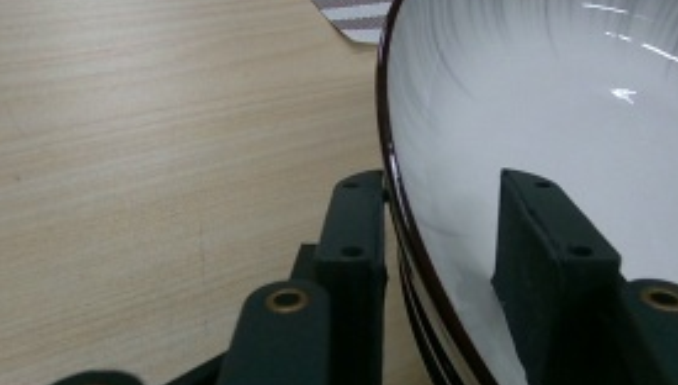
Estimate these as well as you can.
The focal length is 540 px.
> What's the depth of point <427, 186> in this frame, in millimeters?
136 mm
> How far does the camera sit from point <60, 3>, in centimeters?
24.8 cm
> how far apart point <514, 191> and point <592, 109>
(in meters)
0.117 m
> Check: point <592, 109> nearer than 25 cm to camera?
yes
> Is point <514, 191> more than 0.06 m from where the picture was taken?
yes
